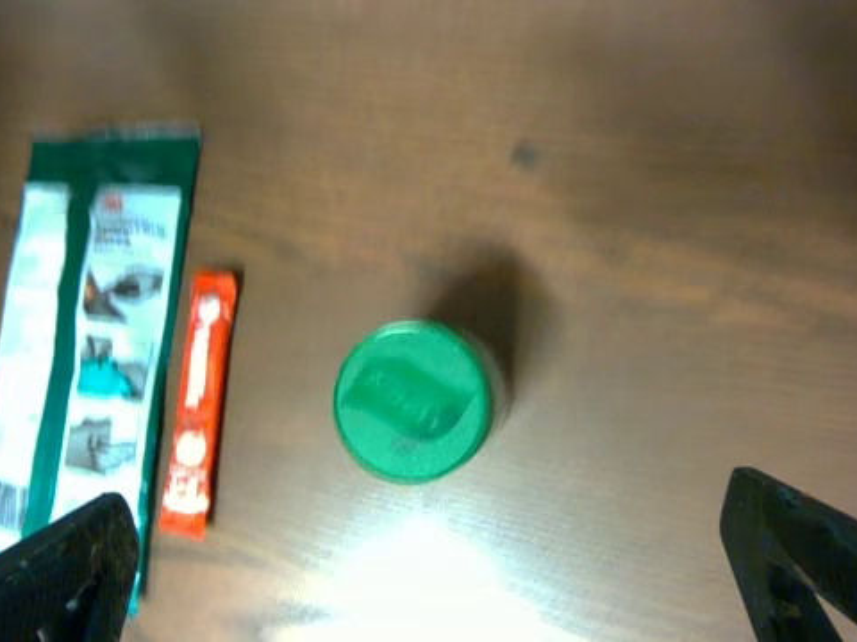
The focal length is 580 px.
**Question:** Gripper aimed at the green lid, within 1 in?
**Answer:** no

**Question:** How far off are the gripper fingertips from the small orange-edged packet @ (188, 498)?
**Answer:** 11.3 in

**Question:** Along the direction of approach, how far does the green lid lie ahead of the tips?
**Answer:** 5.2 in

